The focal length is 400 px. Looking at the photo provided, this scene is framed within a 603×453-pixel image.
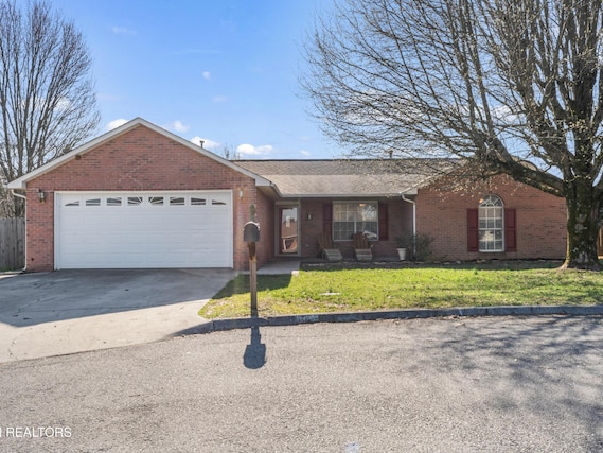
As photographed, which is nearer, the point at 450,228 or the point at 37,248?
the point at 37,248

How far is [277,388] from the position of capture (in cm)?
363

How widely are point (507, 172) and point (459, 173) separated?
1290 millimetres

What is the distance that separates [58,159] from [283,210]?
8261mm

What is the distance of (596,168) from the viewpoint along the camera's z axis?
31.3 feet

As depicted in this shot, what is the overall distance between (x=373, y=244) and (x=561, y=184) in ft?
23.8

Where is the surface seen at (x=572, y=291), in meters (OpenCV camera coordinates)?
(5.23, 1.25, 7.46)

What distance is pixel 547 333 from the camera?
507 cm

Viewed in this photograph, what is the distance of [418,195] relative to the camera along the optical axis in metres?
14.8

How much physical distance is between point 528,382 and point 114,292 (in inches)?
310

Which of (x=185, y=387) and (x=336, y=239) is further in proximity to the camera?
(x=336, y=239)

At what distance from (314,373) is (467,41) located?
849 centimetres

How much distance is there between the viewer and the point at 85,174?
12008 mm

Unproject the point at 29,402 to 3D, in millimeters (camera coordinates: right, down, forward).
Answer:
(-2373, 1536, 3538)

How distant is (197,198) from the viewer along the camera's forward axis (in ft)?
39.7

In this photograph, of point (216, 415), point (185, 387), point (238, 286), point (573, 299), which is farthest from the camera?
point (238, 286)

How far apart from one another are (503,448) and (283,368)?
2.18 m

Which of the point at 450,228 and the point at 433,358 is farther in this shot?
the point at 450,228

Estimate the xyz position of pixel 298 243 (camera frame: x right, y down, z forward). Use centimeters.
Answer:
(-12, 70, 1645)

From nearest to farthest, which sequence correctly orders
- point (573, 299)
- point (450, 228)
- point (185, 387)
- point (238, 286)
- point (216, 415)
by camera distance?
point (216, 415)
point (185, 387)
point (573, 299)
point (238, 286)
point (450, 228)

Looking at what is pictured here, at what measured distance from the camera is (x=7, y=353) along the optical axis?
16.4 ft

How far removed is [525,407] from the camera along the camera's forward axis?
311 centimetres

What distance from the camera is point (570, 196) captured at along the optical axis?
10.4 metres
